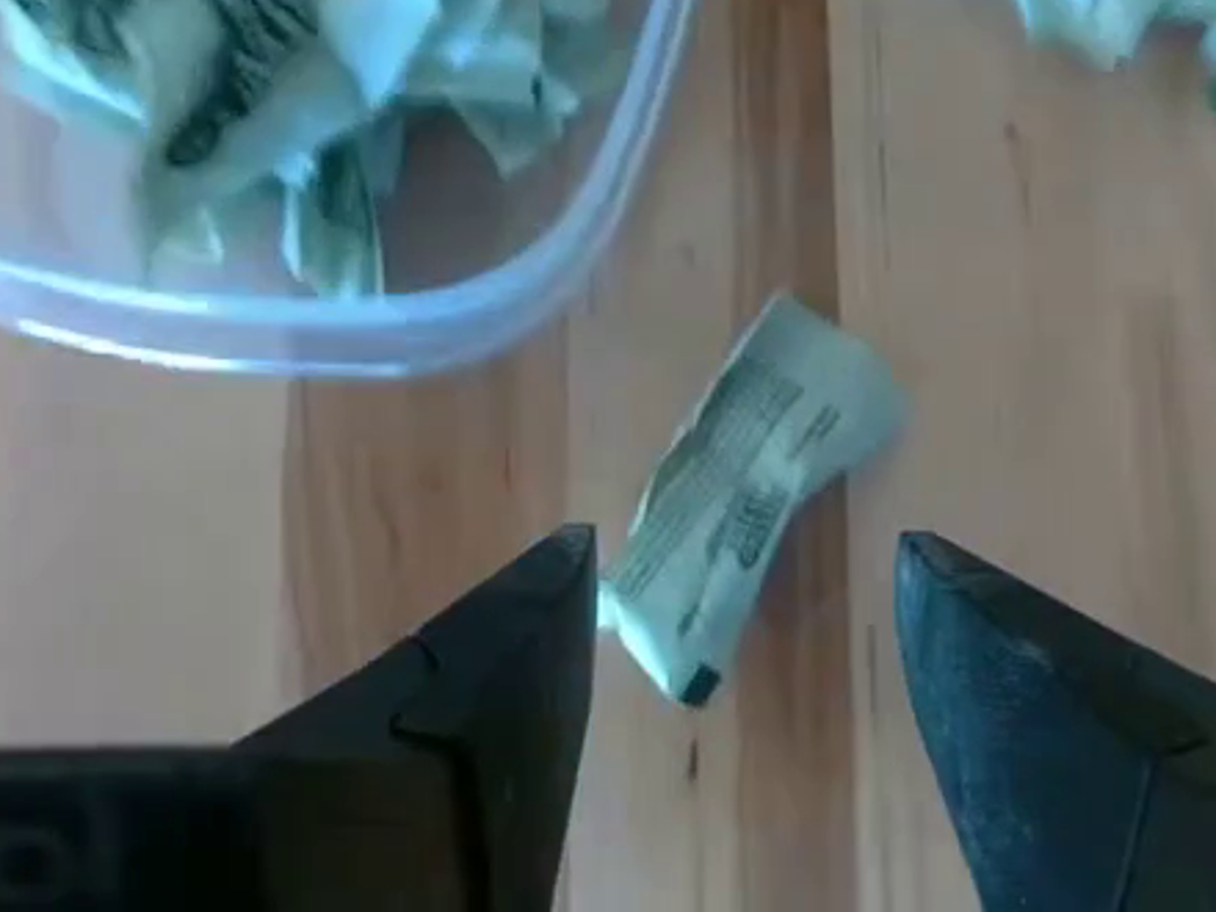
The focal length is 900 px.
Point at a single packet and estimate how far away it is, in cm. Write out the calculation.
Position in the image: (742, 493)
Opposite edges: (630, 655), (852, 334)
Apparent size = √((852 - 630)² + (655 - 334)²) = 390 px
Actual size ≈ 6.1 cm
Depth = focal length × actual size / apparent size = 900 × 6.1 / 390 = 14.1 cm
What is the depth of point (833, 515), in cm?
14.0
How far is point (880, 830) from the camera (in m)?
0.14
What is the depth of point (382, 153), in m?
0.13
